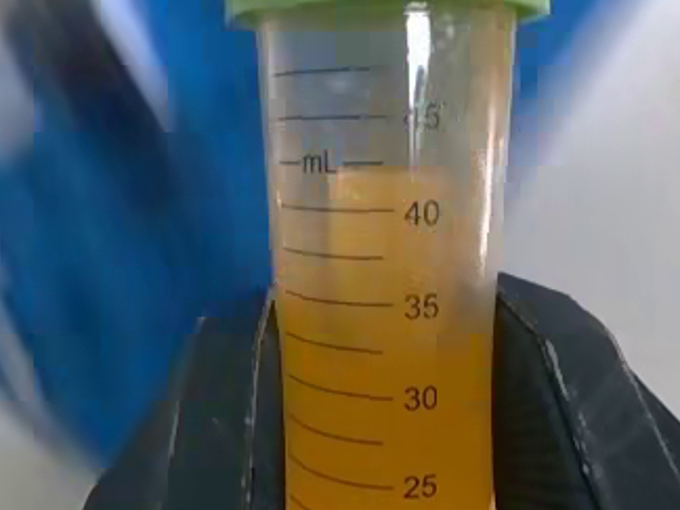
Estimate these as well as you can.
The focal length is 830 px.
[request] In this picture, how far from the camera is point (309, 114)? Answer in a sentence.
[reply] Point (309, 114) sits about 8.3 cm away.
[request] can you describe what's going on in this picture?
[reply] a clear plastic tube with printed measurement marks is held upright between two dark gripper fingers, and it's mostly filled with an orange-yellow liquid. it has a green lid on top. the background is a blurry mix of blue and pale grey.
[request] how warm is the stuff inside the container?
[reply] i can't tell its temperature from a photo.
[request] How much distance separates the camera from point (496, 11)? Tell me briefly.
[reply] Roughly 8.2 cm from the viewpoint.
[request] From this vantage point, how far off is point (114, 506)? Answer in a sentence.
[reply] That's 6.4 cm.
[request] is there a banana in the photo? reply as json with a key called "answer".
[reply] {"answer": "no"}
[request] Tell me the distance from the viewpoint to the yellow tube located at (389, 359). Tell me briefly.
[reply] Close to 8.4 cm.
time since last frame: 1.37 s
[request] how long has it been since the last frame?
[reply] 1.37 s
